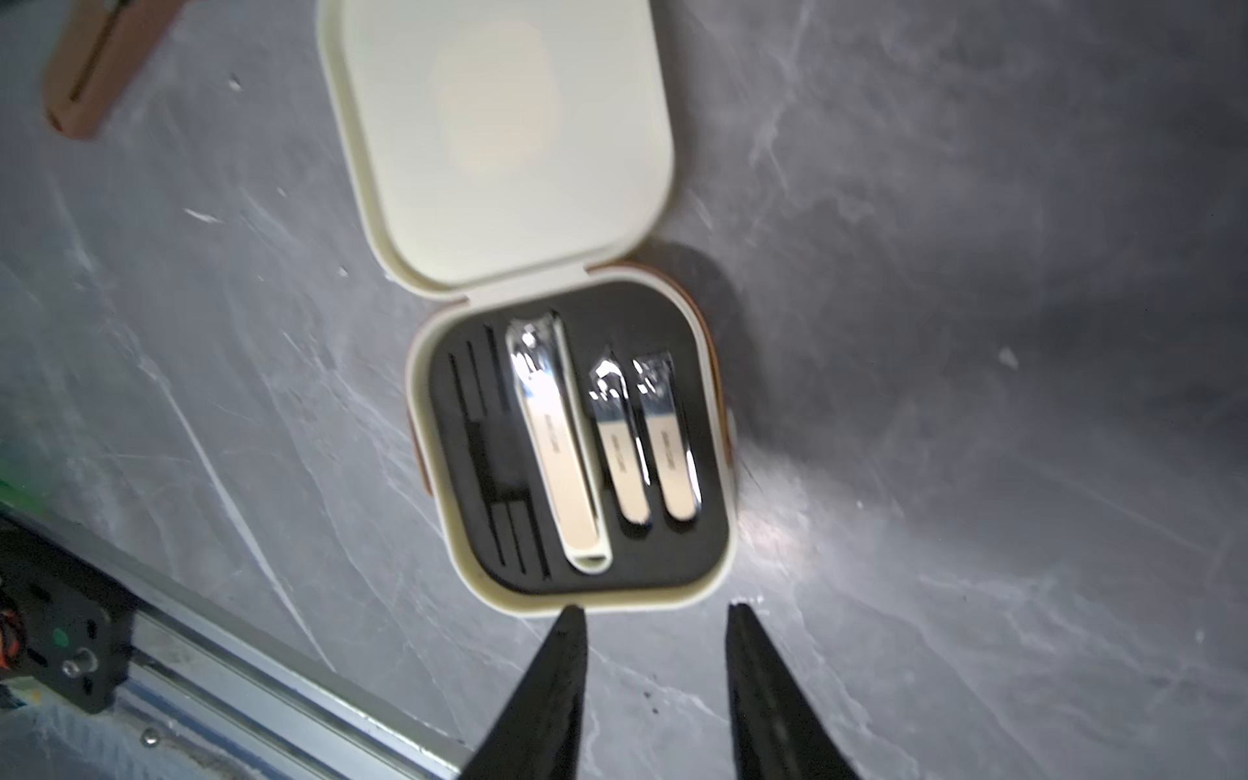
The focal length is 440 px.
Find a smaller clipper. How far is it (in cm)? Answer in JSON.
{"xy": [673, 459], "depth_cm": 13.9}
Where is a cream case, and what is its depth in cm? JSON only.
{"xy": [500, 106], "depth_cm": 14.5}
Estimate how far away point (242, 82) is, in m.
0.17
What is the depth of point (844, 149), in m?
0.13
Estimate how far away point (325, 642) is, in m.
0.21
